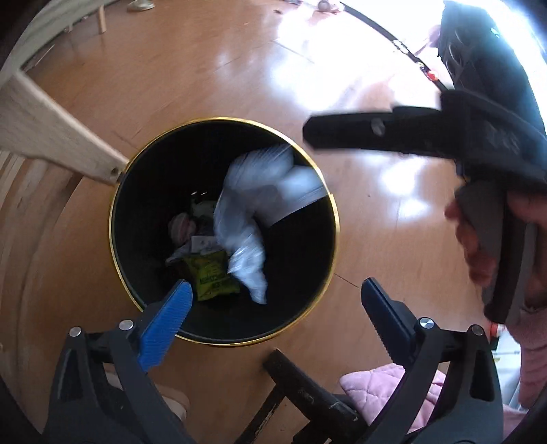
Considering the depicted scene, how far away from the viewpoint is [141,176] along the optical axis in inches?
7.66

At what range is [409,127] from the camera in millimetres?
67

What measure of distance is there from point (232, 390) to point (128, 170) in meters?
0.504

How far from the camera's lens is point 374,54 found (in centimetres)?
114.3

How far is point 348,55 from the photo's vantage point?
0.946 metres

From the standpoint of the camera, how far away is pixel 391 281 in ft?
1.866

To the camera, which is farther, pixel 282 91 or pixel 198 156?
pixel 282 91

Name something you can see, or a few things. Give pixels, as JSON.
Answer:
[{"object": "yellow-green wrapper", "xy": [212, 277]}, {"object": "crumpled white plastic bag", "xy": [253, 212]}, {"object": "pink quilted cloth", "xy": [376, 386]}]

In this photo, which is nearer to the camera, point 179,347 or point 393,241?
point 179,347

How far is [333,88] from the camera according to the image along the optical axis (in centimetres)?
74.8

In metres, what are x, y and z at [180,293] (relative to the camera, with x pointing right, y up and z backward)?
(-0.048, -0.037, -0.094)

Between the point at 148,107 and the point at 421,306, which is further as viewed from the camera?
the point at 421,306

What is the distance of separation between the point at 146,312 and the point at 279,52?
1026 millimetres

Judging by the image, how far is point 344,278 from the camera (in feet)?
1.694

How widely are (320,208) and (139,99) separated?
604mm

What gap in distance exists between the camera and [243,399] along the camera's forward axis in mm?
373

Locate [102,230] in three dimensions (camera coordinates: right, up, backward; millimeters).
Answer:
(-383, -19, -351)

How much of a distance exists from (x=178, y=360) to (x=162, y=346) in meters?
0.419
